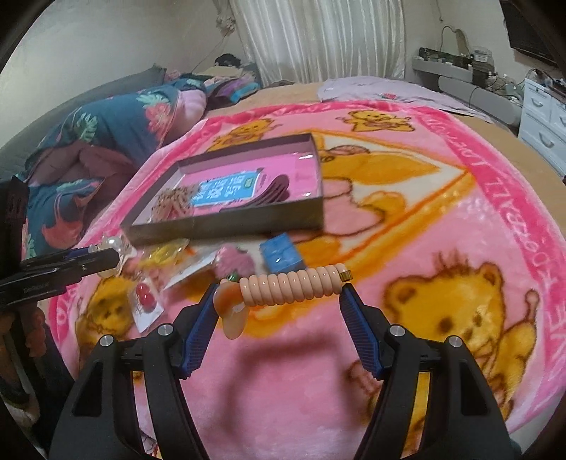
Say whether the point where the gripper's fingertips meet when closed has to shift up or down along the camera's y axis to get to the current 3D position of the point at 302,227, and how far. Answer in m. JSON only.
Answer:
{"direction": "up", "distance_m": 0.042}

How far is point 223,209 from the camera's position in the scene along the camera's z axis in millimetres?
306

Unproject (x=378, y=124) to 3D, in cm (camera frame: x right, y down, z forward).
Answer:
(25.2, -28.0, 47.1)

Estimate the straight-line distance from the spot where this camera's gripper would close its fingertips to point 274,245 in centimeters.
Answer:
7.5

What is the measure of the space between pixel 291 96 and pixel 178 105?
0.624 meters

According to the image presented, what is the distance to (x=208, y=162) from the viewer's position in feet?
1.415

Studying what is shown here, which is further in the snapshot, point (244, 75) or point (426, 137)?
point (244, 75)

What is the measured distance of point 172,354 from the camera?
0.198 feet

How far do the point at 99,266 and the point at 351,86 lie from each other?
52.63 inches

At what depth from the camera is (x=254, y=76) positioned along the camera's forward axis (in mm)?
2061

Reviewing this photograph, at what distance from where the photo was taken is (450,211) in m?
0.215

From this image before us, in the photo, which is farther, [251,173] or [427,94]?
[427,94]

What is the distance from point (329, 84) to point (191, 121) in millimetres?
928

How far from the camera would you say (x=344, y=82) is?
45.67 inches

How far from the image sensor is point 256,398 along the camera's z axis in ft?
0.404

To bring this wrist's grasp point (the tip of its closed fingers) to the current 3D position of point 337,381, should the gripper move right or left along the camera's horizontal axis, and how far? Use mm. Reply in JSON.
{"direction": "right", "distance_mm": 39}

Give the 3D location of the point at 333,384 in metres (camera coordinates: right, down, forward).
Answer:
(0.037, 0.107, 0.122)

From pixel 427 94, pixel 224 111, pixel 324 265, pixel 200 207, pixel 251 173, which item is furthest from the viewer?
pixel 224 111

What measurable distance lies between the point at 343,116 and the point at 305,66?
2.270 meters

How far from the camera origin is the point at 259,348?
15.1 centimetres

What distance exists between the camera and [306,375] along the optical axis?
0.428 ft

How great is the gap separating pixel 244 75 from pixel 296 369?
2541 millimetres

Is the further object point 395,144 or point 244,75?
point 244,75

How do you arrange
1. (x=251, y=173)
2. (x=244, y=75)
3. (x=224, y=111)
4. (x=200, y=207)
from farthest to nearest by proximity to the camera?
(x=244, y=75) > (x=224, y=111) > (x=251, y=173) > (x=200, y=207)

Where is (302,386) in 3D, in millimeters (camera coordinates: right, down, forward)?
(15, 109, 125)

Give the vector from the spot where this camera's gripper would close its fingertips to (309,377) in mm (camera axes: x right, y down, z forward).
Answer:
(20, 67, 0)

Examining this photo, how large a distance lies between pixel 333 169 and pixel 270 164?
11.6 centimetres
